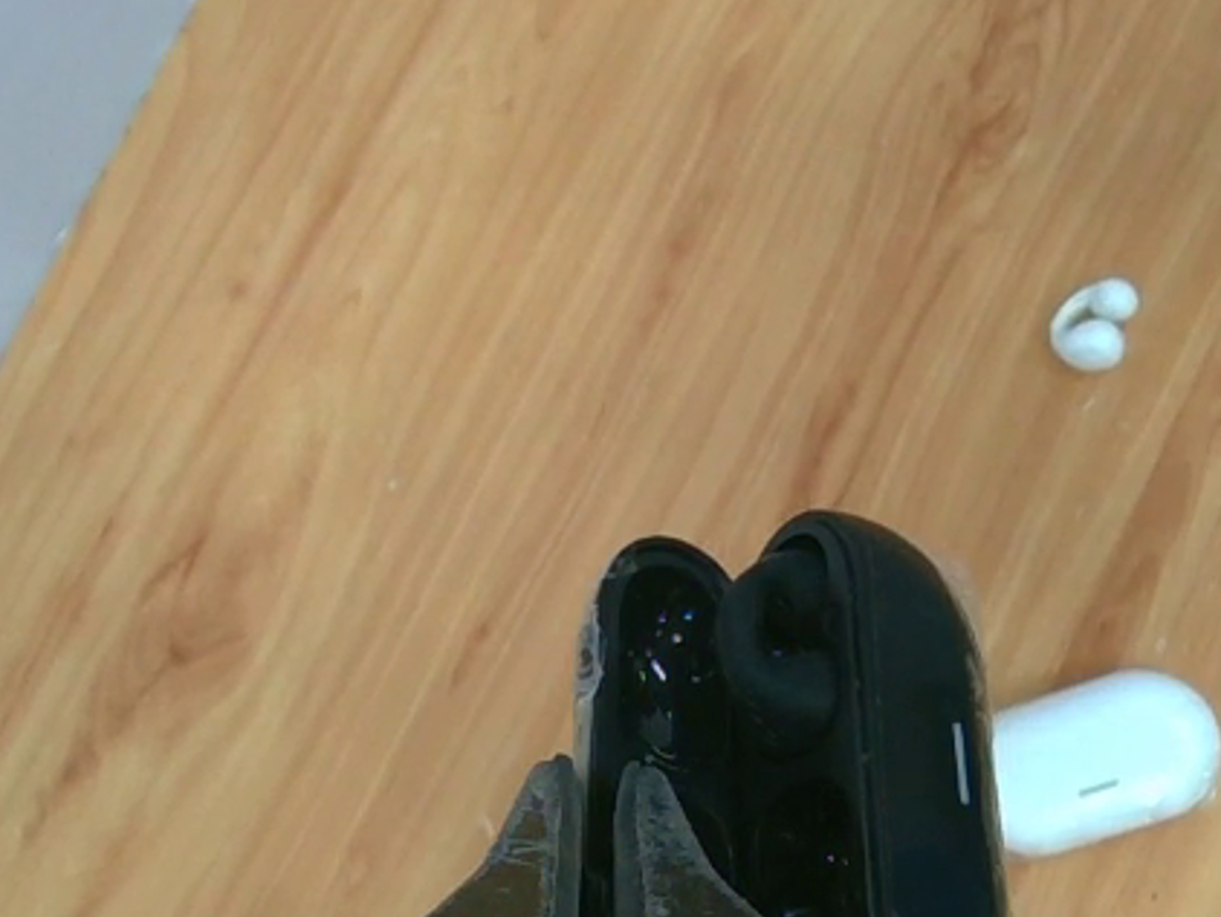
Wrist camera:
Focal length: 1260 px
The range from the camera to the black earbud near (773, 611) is 15 cm.
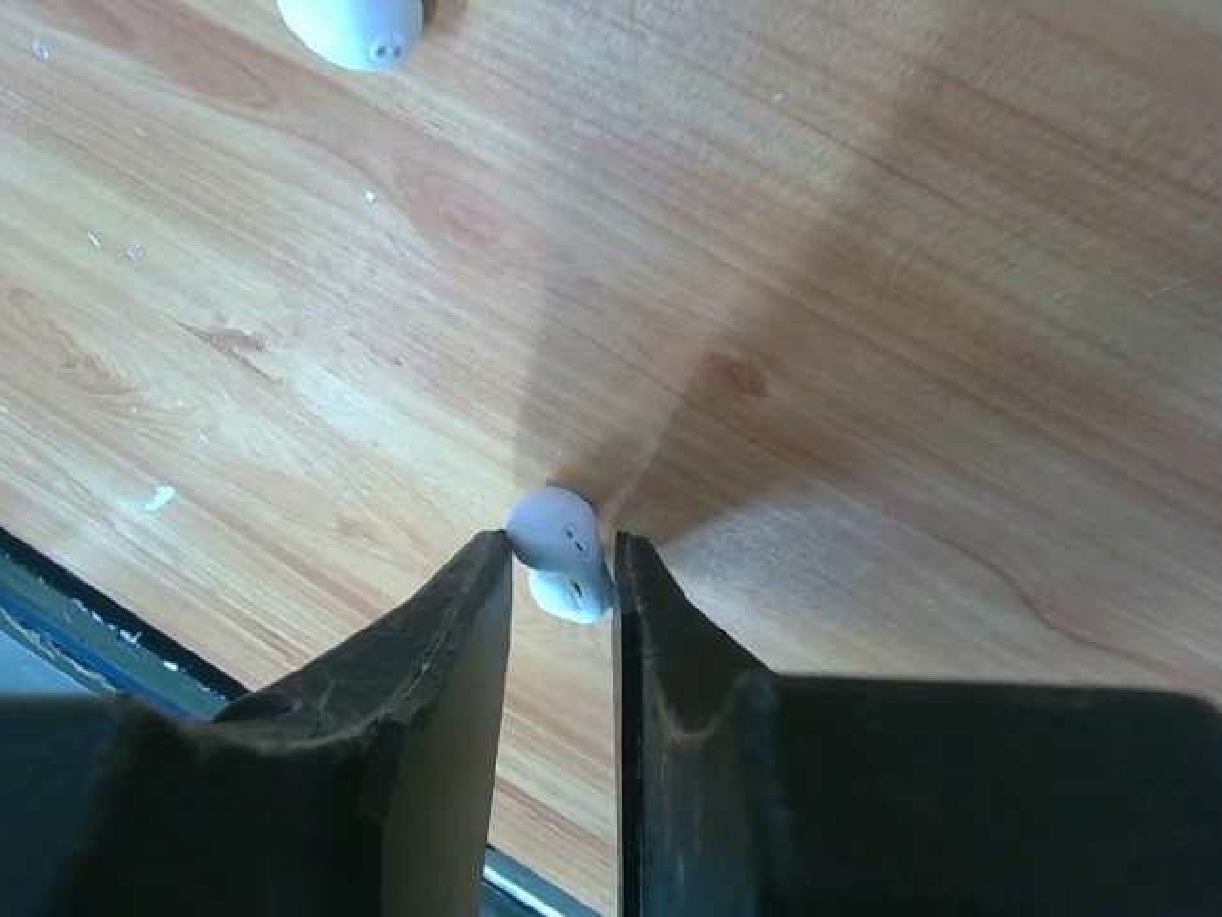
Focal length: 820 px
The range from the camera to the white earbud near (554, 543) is 15 cm.
